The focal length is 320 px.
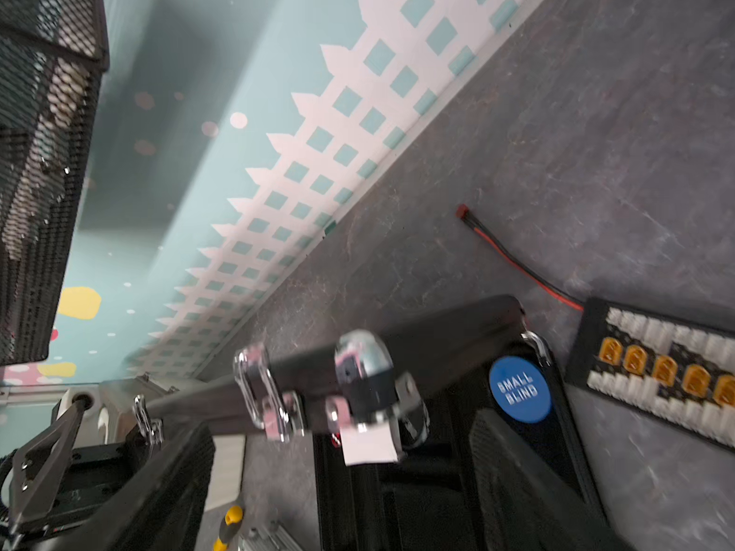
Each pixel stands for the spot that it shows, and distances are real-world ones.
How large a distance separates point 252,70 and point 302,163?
13.8 cm

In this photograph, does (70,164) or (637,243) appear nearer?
(70,164)

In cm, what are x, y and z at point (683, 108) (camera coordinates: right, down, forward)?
(24.0, -12.0, 26.6)

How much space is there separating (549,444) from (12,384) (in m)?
1.042

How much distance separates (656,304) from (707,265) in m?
0.037

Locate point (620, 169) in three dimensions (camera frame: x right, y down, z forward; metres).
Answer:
(0.209, -0.084, 0.285)

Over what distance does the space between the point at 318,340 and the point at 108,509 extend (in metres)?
0.458

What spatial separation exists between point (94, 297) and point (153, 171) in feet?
1.014

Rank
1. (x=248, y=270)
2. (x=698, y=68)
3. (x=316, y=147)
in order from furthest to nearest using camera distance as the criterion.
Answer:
(x=248, y=270)
(x=316, y=147)
(x=698, y=68)

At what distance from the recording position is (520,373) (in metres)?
0.280

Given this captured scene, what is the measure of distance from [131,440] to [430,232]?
16.36 inches

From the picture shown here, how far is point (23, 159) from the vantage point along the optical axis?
20.4cm

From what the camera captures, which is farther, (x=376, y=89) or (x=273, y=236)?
(x=273, y=236)

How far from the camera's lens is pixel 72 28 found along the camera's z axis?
16.1cm

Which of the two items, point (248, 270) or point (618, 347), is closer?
point (618, 347)

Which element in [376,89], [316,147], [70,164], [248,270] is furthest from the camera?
[248,270]

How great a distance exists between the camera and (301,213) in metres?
0.543

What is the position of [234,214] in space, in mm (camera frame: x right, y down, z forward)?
(-220, -95, 495)

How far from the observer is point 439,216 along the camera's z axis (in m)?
0.395

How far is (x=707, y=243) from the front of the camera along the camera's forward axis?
0.246 m

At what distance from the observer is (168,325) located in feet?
2.212

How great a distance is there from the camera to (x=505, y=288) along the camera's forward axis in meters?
0.332

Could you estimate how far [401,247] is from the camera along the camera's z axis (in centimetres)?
42.7
